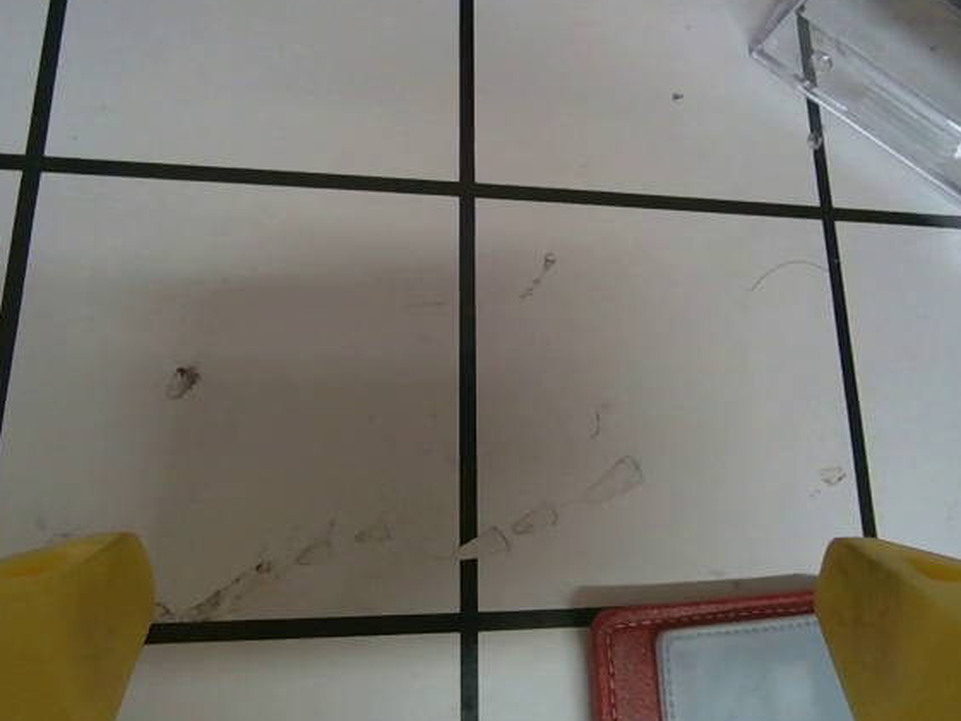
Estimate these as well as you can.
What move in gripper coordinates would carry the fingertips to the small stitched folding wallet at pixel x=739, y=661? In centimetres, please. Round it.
6 centimetres right, 6 centimetres down and 3 centimetres forward
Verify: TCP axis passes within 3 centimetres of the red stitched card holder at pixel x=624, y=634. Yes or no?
no
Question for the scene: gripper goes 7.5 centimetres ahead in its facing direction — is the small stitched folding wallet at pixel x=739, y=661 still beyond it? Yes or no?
no
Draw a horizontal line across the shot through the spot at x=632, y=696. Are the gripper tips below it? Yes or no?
no
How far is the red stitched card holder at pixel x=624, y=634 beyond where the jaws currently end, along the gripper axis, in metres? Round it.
0.03 metres
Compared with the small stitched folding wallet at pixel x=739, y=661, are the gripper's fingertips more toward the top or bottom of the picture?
top
